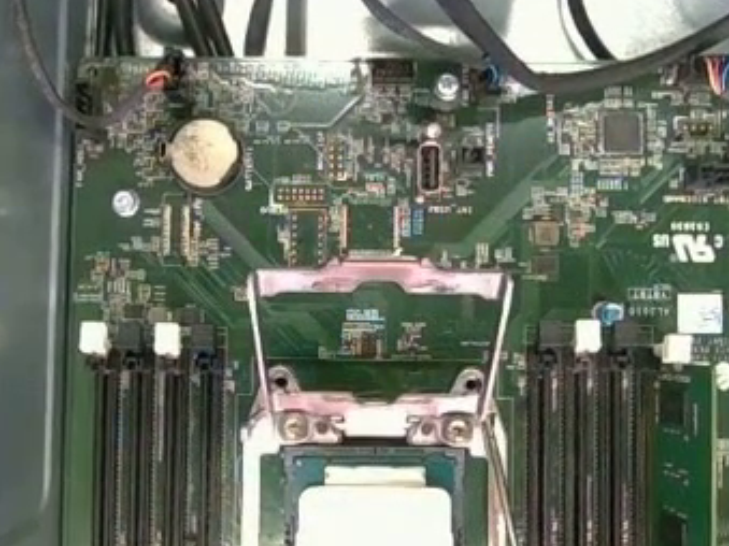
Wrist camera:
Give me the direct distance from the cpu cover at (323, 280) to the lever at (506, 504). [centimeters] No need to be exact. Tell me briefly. 8 centimeters or so.
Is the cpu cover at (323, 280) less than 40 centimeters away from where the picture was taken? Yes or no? Yes
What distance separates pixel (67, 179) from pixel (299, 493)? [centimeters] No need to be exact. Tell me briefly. Somewhere around 11 centimeters.
